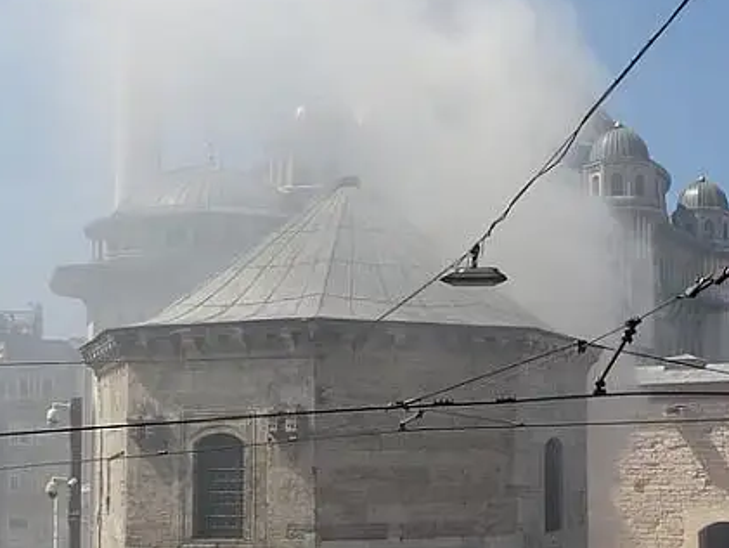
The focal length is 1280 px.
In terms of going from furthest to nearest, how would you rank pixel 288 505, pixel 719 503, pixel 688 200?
pixel 688 200, pixel 719 503, pixel 288 505

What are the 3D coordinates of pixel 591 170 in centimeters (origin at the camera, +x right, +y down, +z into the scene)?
(1219, -555, 6827)

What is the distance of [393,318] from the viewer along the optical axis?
18933mm

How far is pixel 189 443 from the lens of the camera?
19477mm

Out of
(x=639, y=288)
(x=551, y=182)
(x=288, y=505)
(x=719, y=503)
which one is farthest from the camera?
(x=639, y=288)

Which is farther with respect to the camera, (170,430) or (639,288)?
(639,288)

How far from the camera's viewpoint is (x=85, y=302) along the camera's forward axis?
2940 inches

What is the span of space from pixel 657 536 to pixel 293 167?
48697 millimetres

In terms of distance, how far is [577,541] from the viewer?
2090cm

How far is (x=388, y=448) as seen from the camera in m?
18.6

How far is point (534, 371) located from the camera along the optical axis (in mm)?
19921

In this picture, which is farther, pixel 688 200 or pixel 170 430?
pixel 688 200

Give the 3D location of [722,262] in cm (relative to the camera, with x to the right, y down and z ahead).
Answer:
(2099, -73, 7328)

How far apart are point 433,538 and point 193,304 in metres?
5.59

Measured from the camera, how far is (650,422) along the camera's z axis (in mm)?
26378

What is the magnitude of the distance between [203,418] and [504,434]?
175 inches

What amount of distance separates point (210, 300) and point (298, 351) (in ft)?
8.78

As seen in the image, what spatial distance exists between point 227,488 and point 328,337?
9.08 ft

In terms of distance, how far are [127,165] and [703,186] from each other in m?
34.3

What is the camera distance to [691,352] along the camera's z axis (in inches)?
2524

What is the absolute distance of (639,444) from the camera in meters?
26.8

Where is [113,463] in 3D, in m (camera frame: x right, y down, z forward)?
(-3.94, 3.04, 20.92)

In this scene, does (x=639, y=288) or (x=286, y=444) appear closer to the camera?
(x=286, y=444)
